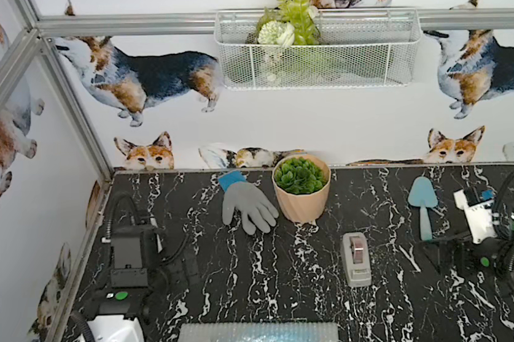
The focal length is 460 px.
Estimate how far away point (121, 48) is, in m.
1.015
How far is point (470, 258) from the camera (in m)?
0.738
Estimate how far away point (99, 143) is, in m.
1.189
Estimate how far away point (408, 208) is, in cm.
115.4
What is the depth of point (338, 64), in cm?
89.0
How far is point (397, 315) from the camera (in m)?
0.967
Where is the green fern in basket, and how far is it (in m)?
(292, 21), 0.836 m
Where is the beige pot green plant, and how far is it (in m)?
(301, 185), 1.049 m
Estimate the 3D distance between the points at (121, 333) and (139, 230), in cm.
15.3
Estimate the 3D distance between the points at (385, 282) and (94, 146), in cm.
80.5
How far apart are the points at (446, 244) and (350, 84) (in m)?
0.392
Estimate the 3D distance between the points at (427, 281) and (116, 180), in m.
0.859
